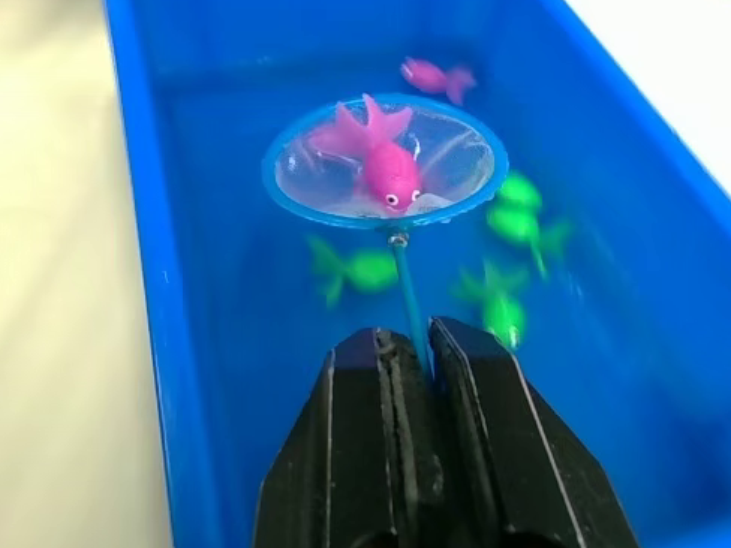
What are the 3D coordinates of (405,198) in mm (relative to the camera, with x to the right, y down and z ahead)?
(12, -22, 174)

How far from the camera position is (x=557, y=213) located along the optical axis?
270 millimetres

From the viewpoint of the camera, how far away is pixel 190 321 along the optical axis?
0.166 metres

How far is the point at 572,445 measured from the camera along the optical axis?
63 mm

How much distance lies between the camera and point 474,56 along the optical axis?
12.73 inches

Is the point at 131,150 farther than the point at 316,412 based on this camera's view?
Yes

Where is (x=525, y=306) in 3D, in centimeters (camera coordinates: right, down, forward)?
(6.6, 1.3, 24.3)

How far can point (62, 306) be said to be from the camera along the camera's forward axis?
0.839 ft

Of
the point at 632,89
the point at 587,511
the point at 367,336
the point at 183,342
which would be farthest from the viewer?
the point at 632,89

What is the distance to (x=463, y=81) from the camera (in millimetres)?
320

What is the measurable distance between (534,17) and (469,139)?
12.3 cm

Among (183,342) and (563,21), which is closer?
(183,342)

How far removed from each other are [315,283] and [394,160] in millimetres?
73

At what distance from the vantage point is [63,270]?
266 millimetres

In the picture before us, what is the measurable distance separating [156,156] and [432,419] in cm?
16.1

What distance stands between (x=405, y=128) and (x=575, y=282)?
0.110 m

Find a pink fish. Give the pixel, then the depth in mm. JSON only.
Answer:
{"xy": [379, 154], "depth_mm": 186}

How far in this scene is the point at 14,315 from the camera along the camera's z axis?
25.3 centimetres
